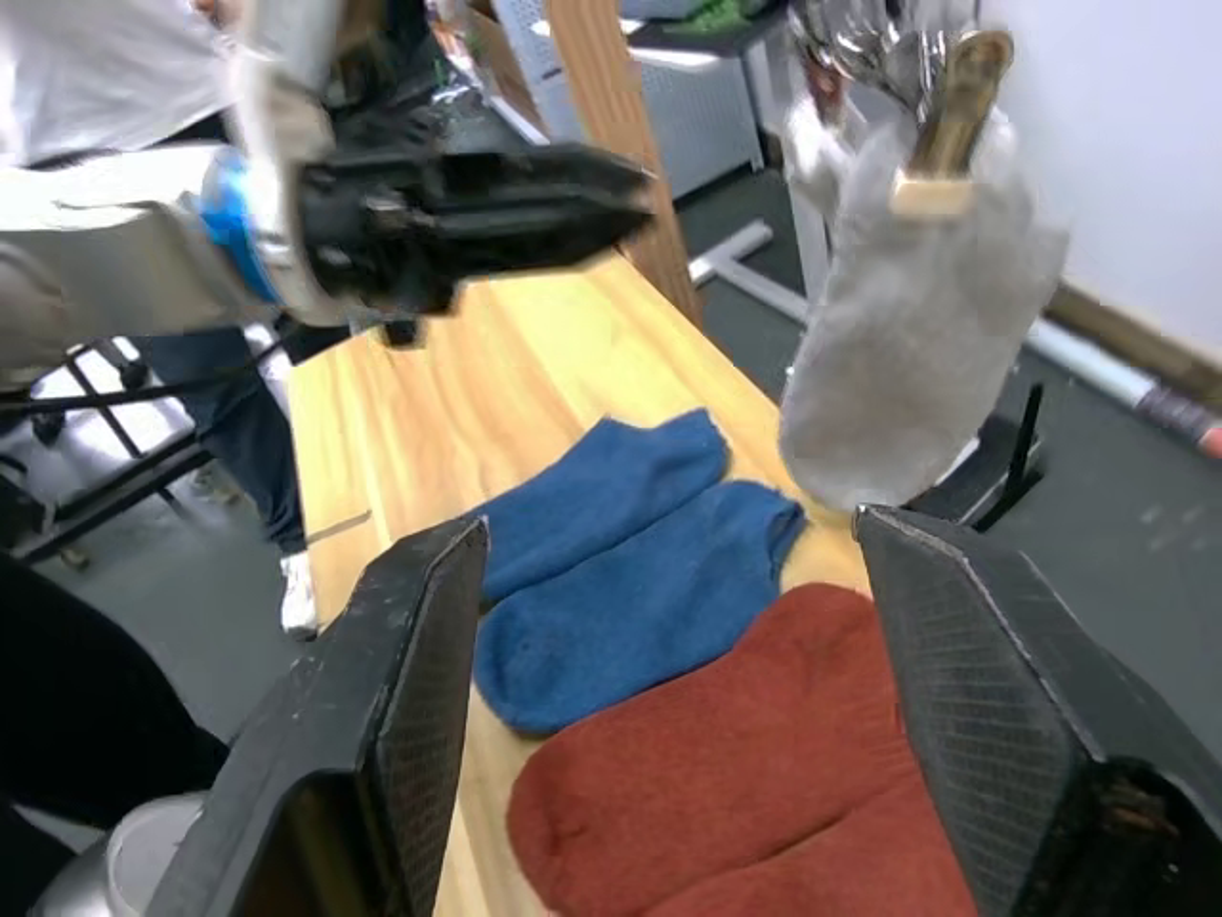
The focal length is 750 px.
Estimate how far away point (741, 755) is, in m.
0.292
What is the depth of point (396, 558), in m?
0.084
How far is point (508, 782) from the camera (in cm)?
32.2
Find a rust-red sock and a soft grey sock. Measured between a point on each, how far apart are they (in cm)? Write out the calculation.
Rust-red sock: at (745, 755), depth ≈ 29.2 cm
Soft grey sock: at (927, 306), depth ≈ 27.7 cm
Gap across the image ≈ 18.3 cm
Depth gap = 29.2 − 27.7 = 1.5 cm
Total distance = √(gap across the image² + depth gap²) = √(18.3² + 1.5²) = 18.4 cm
